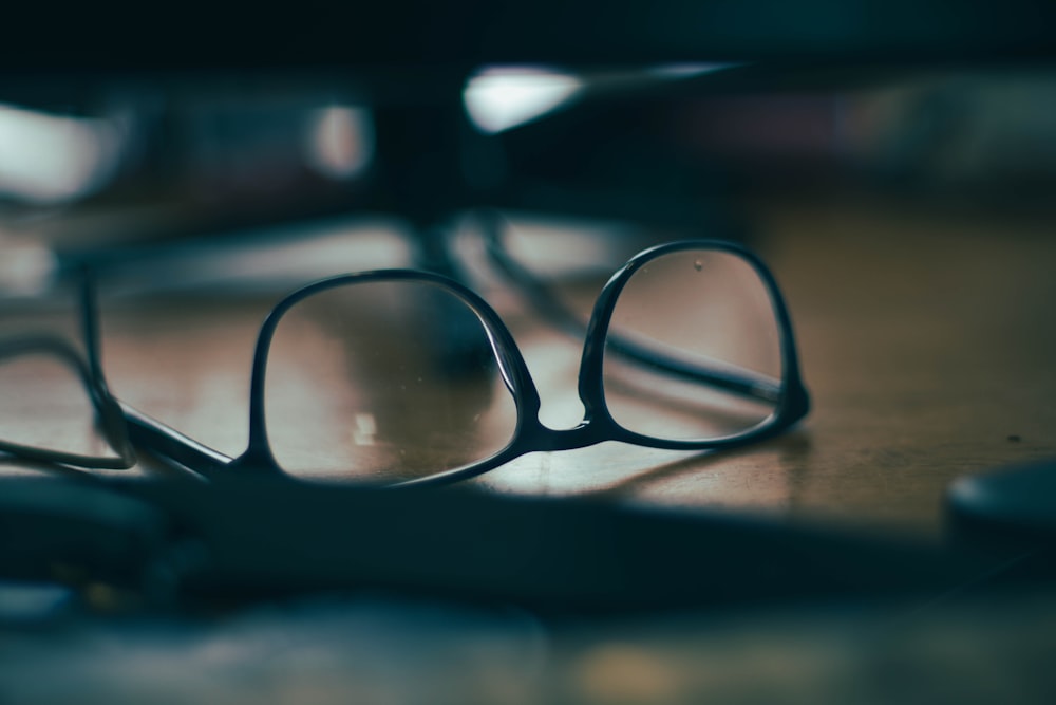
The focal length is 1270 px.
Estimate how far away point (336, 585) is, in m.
0.233
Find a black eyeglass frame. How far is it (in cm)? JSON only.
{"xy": [513, 377], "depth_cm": 25.9}
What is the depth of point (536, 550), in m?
0.229
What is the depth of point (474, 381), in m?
0.274
